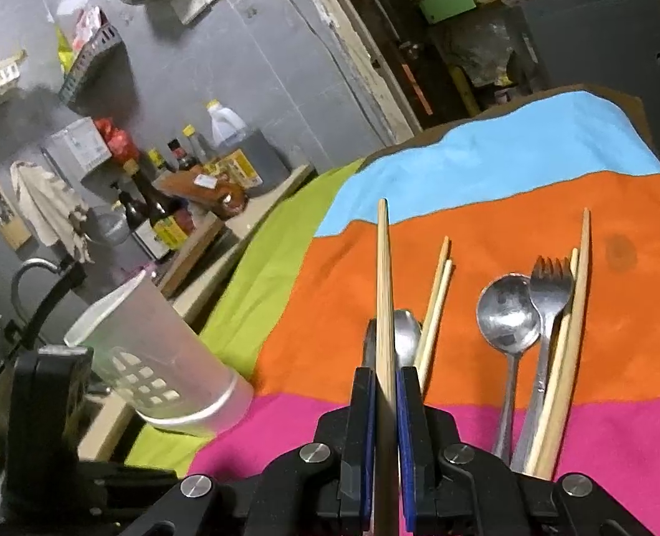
(1) Seen from the camera, which is farther off, the cup at <159, 368> or the spot at pixel <510, 491>?
Solution: the cup at <159, 368>
(2) In this image, which is closer: the fork at <549, 293> or the spot at pixel <485, 40>?
Solution: the fork at <549, 293>
(3) How far is the spot at pixel <351, 415> from me, looking through this camera?
Solution: 3.7 inches
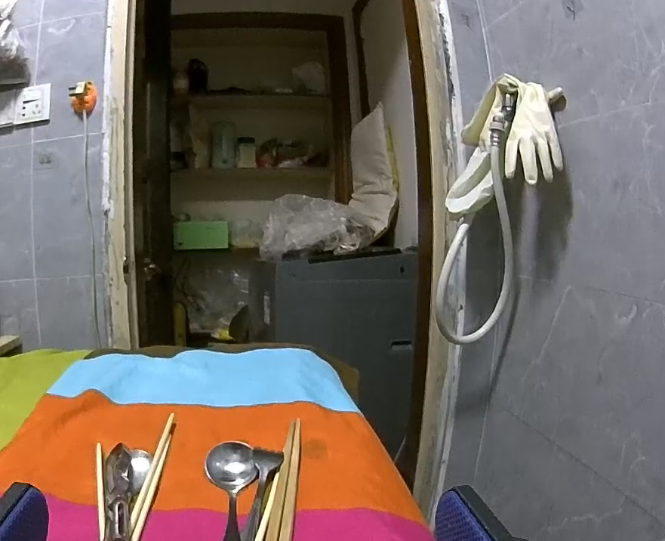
(4) Seen from the camera, which is farther off, the spot at pixel <406, 317> or the doorway at <272, 150>?
Solution: the doorway at <272, 150>
(5) In this image, which is closer: the spot at pixel <472, 173> or the large spoon at <229, 469>?
Solution: the large spoon at <229, 469>
(6) How far is the spot at pixel <47, 273> from me, looking through this camera?
Solution: 32.8 inches
